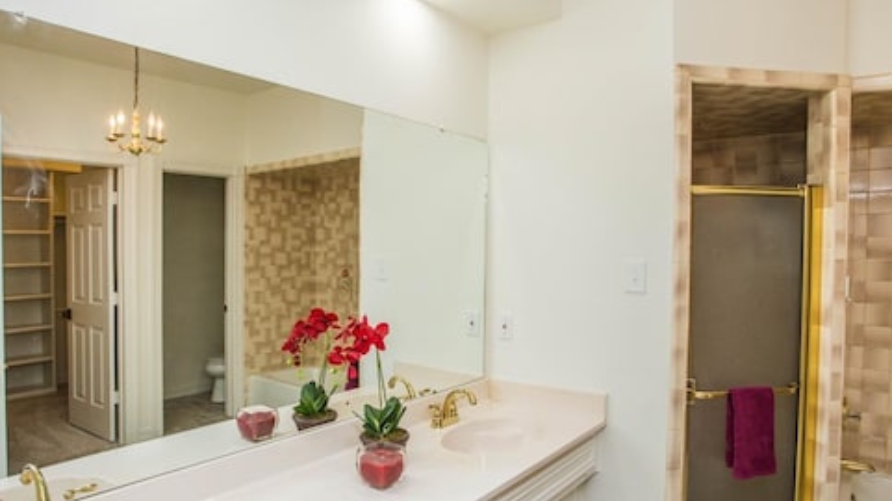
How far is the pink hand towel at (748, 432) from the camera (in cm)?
226.8
